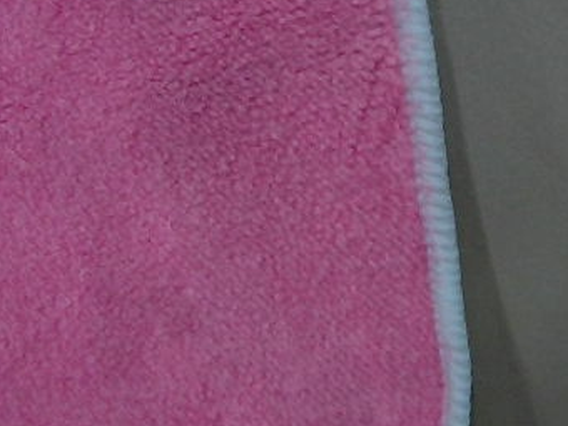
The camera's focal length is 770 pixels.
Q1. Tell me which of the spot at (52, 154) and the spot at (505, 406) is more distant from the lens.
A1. The spot at (52, 154)

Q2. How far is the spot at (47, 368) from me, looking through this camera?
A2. 202 millimetres

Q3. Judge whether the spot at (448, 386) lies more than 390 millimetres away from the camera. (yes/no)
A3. No

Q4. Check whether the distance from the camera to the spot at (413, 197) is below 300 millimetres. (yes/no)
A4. Yes

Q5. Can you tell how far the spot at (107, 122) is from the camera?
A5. 187 millimetres

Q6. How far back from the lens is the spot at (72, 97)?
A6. 191 millimetres

